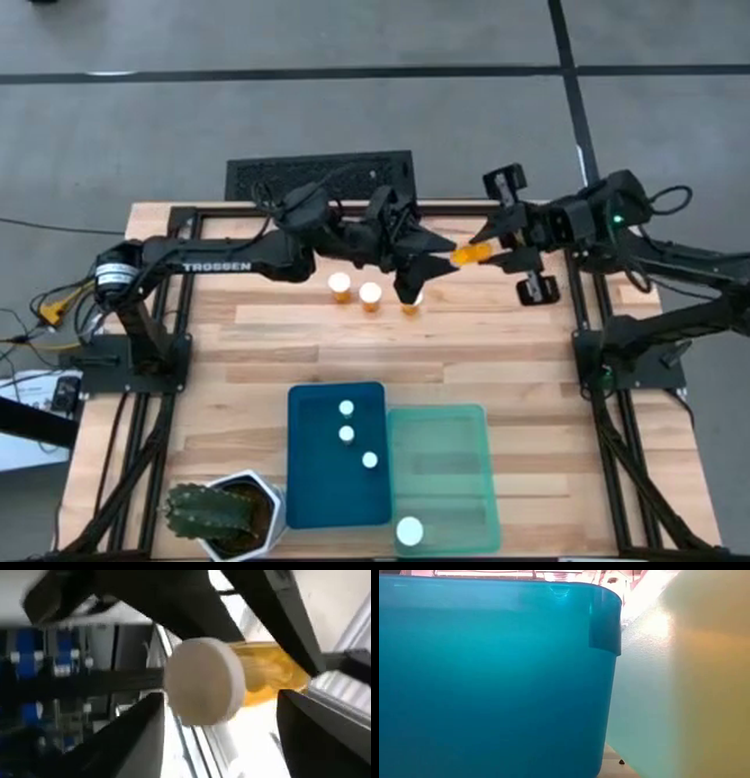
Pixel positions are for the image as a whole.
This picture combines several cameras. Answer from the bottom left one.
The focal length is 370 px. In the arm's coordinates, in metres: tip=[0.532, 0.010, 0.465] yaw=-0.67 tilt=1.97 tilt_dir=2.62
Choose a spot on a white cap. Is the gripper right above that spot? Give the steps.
White cap: pixel (205, 680)
Where the gripper would land: (219, 706)
Error right in the picture ≈ 0.004 m
Error up in the picture ≈ -0.010 m, after correcting for the viewing angle (in raw pixels, the point is above the landing spot)
Picture right, in the arm's axes = (cos(yaw), sin(yaw)) = (cos(-0.67), sin(-0.67)) = (0.784, -0.621)
Picture up, in the arm's axes = (-sin(yaw), cos(yaw)) = (0.621, 0.784)
Move = error right · picture right + error up · picture up = 0.004 · (0.784, -0.621) + (-0.010) · (0.621, 0.784) = (-0.003, -0.010) m
Goal = tip + move = (0.532, 0.010) + (-0.003, -0.010) = (0.529, 0.000) m
Length of the move = √((-0.003)² + (-0.010)²) = 0.010 m
Lined up (within 0.02 m)? 0.010 < 0.02, so yes
